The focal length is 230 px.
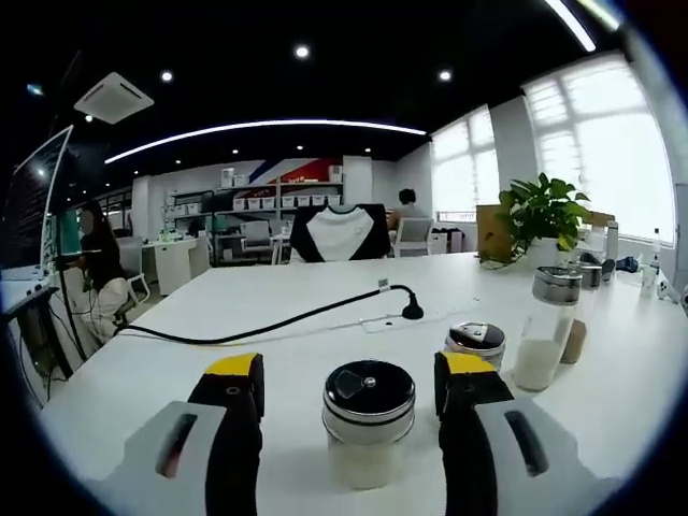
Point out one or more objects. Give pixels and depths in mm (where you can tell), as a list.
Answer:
- tabletop [270,354]: 257 mm
- seasoning bottle [368,421]: 73 mm
- taller bottle [547,329]

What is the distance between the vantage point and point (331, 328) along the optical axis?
33.9 cm

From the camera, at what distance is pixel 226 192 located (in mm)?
3141

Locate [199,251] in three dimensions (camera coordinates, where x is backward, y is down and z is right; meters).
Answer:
(-3.132, -0.080, -2.511)

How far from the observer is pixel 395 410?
7.5 centimetres

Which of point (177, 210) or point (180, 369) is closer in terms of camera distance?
point (180, 369)

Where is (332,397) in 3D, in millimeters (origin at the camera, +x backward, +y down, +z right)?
(-84, 61, -8)

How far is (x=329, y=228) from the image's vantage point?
3.526 ft

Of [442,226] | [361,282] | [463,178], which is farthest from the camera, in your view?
[442,226]

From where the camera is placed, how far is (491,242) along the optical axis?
32.53 inches

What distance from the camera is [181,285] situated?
2.411 m

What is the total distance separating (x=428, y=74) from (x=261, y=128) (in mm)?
3232

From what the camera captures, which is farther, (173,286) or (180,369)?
(173,286)

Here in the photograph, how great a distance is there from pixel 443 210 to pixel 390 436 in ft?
13.436

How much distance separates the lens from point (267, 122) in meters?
2.974

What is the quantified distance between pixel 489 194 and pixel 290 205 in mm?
3825

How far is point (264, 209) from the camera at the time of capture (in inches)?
180.72

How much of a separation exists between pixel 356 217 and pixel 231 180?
14.544 ft
